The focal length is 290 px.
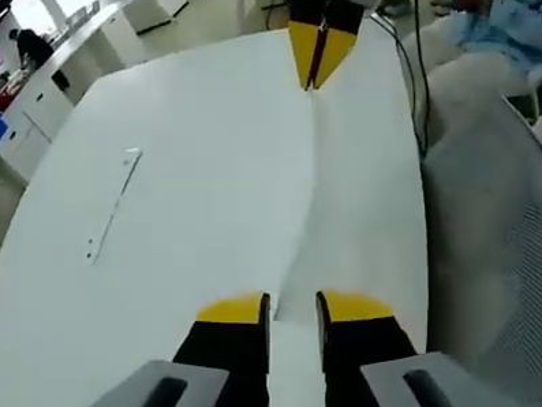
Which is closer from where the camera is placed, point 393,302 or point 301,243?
point 393,302

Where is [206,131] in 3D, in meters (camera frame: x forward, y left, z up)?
(0.578, 0.135, 0.146)

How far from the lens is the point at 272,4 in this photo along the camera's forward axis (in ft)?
7.376

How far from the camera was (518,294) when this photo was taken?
203mm

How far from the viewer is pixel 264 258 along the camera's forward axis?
404mm

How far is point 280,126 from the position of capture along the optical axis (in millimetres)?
518

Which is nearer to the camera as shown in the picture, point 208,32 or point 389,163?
point 389,163

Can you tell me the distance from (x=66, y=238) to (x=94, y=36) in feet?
8.898

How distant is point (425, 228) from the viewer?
345 millimetres

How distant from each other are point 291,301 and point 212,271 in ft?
0.423

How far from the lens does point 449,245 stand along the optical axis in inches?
12.60

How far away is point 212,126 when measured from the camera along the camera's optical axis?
0.582 m

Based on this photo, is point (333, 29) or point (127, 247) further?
point (127, 247)

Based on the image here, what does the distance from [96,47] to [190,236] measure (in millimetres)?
3003

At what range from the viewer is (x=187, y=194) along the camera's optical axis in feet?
1.666

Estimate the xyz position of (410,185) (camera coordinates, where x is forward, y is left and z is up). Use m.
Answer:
(0.382, -0.201, 0.022)

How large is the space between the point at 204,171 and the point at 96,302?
13.29 inches

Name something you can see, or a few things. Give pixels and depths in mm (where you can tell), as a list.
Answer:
- grey mesh chair (501, 239)
- long white table (187, 212): 487 mm
